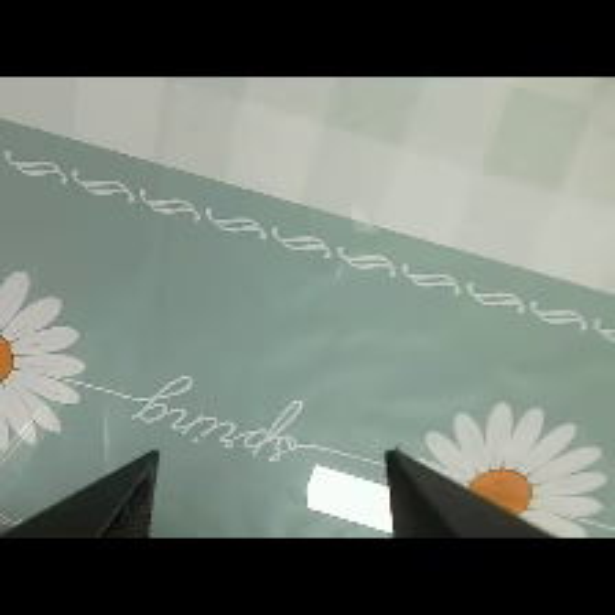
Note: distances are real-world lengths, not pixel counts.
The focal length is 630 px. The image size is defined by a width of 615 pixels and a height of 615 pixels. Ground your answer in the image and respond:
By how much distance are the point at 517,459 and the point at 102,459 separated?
0.809 feet

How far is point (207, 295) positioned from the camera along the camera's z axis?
1.126 ft

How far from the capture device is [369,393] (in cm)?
35.8

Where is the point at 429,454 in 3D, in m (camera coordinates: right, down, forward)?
(0.096, 0.066, 0.370)

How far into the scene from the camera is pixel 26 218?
33.4 centimetres

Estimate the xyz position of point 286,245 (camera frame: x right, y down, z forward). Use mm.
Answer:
(11, -51, 330)

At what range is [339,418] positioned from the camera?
36.5 cm

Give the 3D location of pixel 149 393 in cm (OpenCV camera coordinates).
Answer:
(-6.8, 3.0, 36.6)

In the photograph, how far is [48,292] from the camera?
1.146 ft

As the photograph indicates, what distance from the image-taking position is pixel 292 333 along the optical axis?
34.7 cm

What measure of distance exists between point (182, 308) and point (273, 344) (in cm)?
5.4

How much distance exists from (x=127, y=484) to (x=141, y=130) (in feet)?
0.680

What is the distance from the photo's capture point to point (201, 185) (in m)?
0.321

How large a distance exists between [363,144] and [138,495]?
0.212 metres

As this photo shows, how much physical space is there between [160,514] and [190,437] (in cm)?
6.1

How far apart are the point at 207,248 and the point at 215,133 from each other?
0.058 m

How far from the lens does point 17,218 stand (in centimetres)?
33.4

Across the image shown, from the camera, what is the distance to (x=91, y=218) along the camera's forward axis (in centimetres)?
33.2
